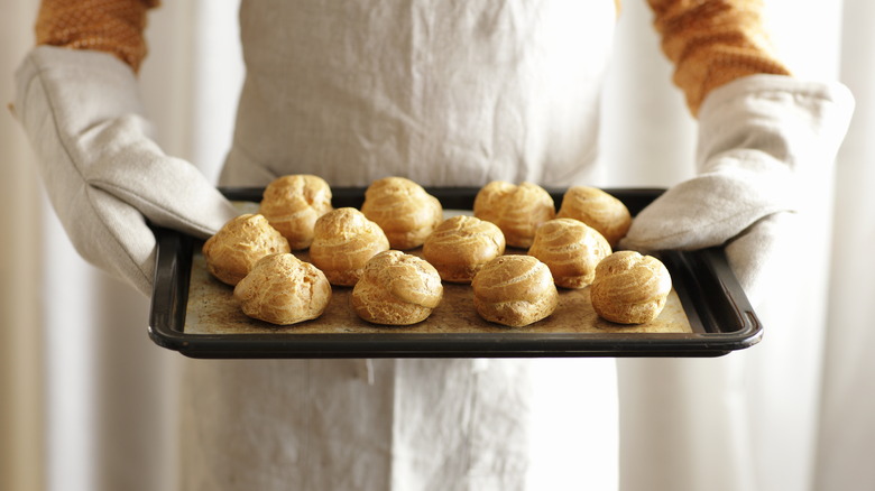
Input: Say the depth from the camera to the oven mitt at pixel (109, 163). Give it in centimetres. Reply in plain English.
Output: The camera depth at the oven mitt at pixel (109, 163) is 109.1 centimeters.
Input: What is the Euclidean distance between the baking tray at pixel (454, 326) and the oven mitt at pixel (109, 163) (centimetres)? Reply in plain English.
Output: Straight-line distance, the baking tray at pixel (454, 326) to the oven mitt at pixel (109, 163): 28.6 centimeters.
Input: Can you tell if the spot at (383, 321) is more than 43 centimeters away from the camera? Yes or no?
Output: yes
